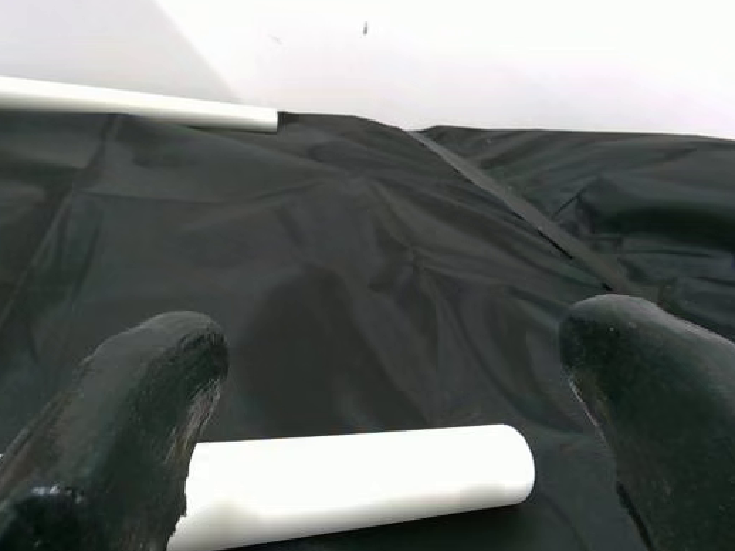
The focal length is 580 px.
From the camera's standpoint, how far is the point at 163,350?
7.7 cm

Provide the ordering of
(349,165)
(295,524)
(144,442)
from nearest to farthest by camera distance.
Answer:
(144,442), (295,524), (349,165)

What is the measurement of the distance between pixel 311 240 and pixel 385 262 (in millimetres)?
44

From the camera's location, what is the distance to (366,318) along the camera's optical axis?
0.857ft

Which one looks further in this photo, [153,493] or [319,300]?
[319,300]

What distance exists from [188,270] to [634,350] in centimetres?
23.0

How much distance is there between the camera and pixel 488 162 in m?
0.57

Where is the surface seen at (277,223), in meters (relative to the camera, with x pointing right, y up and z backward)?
(-0.055, 0.031, -0.341)

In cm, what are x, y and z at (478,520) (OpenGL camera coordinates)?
(3.3, -7.3, -17.2)

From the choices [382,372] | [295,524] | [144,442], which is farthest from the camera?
[382,372]

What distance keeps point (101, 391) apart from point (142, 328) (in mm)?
18

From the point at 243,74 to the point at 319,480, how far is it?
0.56 metres

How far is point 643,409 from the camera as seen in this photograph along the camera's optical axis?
0.08 meters

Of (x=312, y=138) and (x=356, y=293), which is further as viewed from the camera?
(x=312, y=138)

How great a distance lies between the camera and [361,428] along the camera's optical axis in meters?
0.20

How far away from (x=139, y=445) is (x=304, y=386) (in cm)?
14.8

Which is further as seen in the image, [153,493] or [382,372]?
[382,372]

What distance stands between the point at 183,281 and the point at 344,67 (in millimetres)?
455

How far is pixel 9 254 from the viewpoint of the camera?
265 millimetres

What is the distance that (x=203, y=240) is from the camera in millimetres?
306

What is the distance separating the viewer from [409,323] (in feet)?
0.87

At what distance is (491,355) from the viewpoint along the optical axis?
0.25 m

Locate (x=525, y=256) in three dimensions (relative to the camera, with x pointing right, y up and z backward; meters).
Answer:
(0.097, 0.012, -0.358)
